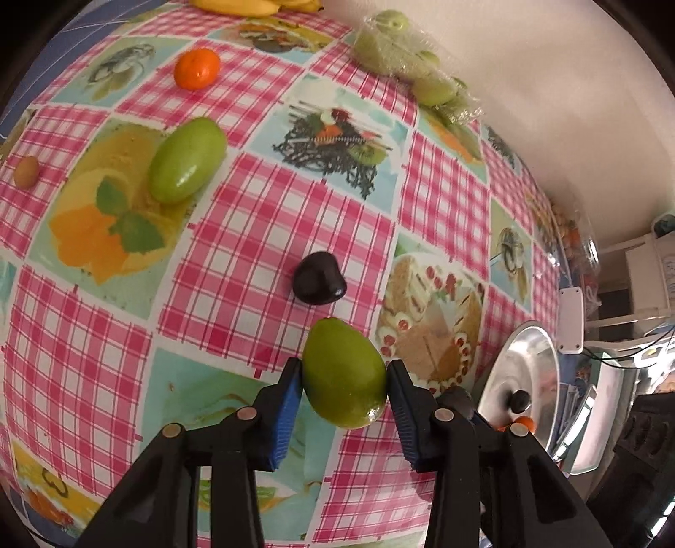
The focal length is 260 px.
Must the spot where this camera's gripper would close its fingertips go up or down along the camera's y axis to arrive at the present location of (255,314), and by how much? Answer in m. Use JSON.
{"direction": "up", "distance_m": 0.025}

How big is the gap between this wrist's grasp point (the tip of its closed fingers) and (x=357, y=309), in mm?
44

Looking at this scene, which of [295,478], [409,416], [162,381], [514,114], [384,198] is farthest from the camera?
[514,114]

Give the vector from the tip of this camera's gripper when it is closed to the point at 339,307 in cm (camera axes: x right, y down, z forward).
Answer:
(-0.1, -2.8, 2.8)

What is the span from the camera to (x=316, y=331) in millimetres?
116

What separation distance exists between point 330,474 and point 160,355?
4.88 inches

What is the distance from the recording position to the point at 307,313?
0.15 metres

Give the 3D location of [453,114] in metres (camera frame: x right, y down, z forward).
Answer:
(0.131, -0.215, 0.227)

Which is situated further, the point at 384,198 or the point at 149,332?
the point at 384,198

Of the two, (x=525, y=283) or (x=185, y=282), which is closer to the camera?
(x=185, y=282)

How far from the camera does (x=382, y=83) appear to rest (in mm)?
212

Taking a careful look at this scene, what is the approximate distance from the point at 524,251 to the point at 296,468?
360mm

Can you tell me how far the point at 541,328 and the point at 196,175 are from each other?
0.34m

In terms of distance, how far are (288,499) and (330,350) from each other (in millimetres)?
109

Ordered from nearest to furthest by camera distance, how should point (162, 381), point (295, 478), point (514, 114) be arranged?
point (162, 381) → point (295, 478) → point (514, 114)

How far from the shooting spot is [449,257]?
20.8 centimetres

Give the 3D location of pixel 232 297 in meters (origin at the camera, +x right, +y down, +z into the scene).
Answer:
(-0.059, 0.000, 0.131)

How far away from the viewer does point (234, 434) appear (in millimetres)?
65

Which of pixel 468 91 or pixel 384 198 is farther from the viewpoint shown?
pixel 468 91

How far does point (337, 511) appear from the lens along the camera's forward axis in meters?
0.13

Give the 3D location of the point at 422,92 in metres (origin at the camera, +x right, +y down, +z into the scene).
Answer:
(0.092, -0.235, 0.218)

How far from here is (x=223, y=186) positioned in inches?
5.33

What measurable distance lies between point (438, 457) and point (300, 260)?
0.409ft

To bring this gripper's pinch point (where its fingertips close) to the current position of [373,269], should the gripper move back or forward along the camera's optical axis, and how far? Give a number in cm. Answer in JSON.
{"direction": "forward", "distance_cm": 4.3}

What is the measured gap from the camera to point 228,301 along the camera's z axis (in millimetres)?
130

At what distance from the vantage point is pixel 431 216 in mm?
208

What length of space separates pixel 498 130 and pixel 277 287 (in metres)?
0.47
